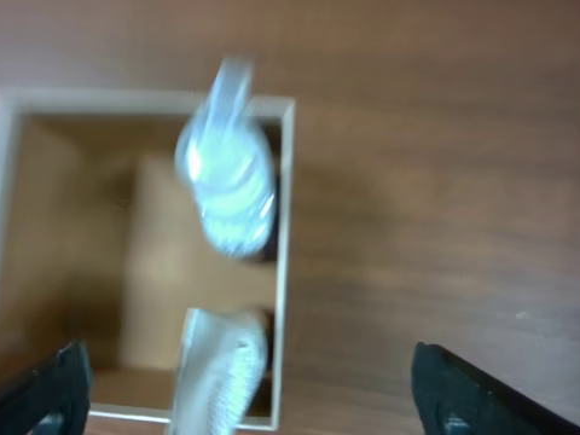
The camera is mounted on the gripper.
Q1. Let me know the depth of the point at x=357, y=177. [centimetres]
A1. 33.1 centimetres

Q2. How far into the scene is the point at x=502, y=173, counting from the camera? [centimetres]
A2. 33.2 centimetres

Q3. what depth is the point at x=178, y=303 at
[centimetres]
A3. 31.4 centimetres

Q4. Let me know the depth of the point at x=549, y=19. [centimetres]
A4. 35.1 centimetres

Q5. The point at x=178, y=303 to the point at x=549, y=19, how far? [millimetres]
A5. 397 millimetres

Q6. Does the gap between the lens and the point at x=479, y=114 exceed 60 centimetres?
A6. no

